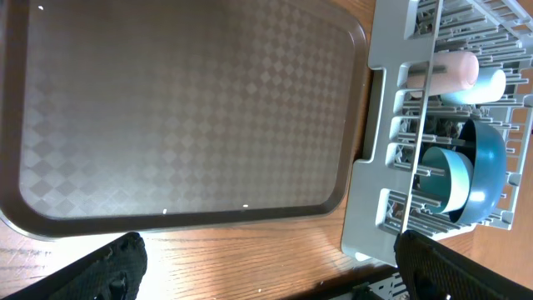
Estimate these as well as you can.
How far in front of the tool tip does the light blue cup at column 448, row 187 sit along the approach axis, ignoring sideways offset? Use inches.
About 11.5 inches.

What's the lateral misalignment of the rack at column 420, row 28 relative to the jaws? Use inches.
8.6 inches right.

what is distance of the brown tray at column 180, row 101 to the camera
Use inches.
About 11.4 inches.

Lateral shift needed to align the end effector with the brown tray? Use inches.
3.7 inches left.

With respect to the gripper, is the light blue cup at column 448, row 187 located on the left or on the right?
Right.

